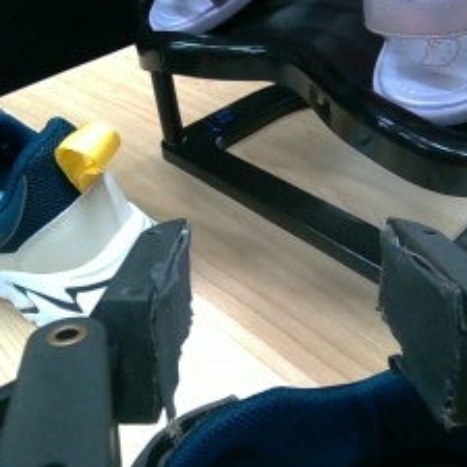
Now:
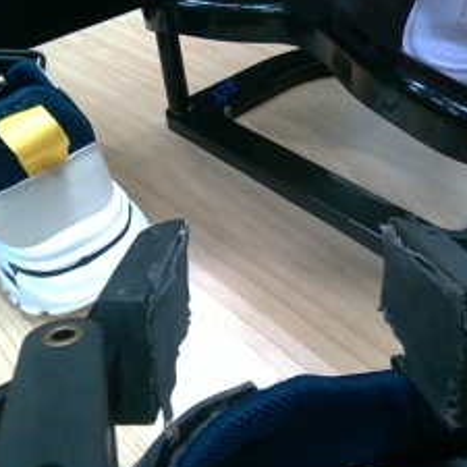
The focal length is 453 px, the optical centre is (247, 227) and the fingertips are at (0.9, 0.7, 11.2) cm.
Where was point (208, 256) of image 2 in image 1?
[201, 280]
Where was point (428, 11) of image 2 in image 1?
[395, 52]
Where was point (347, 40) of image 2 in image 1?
[324, 79]
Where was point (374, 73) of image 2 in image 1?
[348, 110]
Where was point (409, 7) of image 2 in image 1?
[379, 49]
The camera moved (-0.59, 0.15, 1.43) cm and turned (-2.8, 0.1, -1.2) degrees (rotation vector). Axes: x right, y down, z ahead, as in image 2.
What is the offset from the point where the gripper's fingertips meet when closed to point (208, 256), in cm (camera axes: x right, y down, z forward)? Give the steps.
Match in image 1: (201, 280)
Lens distortion: small
Without the rotation = (201, 280) rotated by (2.8, -0.1, 1.2) degrees = (200, 257)
Shift in x = 200 - 208 = -8 px, too small to triangulate
Estimated depth: about 25.6 cm
Right of the camera = (x - centre x) * depth / focal length = (208 - 247) * 25.6 / 453 = -2.2 cm
Down from the camera = (y - centre y) * depth / focal length = (256 - 227) * 25.6 / 453 = 1.6 cm
Offset = (right, down, depth) - fingertips = (-2.2, 1.6, 25.6) - (0.9, 0.7, 11.2) = (-3.1, 0.9, 14.4) cm
Is that point where the fingertips would close? no
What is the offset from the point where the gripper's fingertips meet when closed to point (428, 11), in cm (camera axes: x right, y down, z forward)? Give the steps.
Match in image 1: (395, 52)
Lens distortion: small
Without the rotation = (395, 52) rotated by (2.8, -0.1, 1.2) degrees = (401, 29)
Shift in x = 401 - 428 = -27 px
Pixels from centre = 401 - 247 = 154 px
Depth = (focal length * move right - pixels from centre * move ahead) / shift = (453 * (-0.59) - 154 * 1.43) / (-27) = (-267.27 - 220.22) / (-27) = -487.49 / (-27) = 18.1 cm
Right of the camera: about 7.3 cm
Down from the camera: about -8.7 cm
Offset = (right, down, depth) - fingertips = (7.3, -8.7, 18.1) - (0.9, 0.7, 11.2) = (6.4, -9.4, 6.9) cm
Is that point where the fingertips would close? no
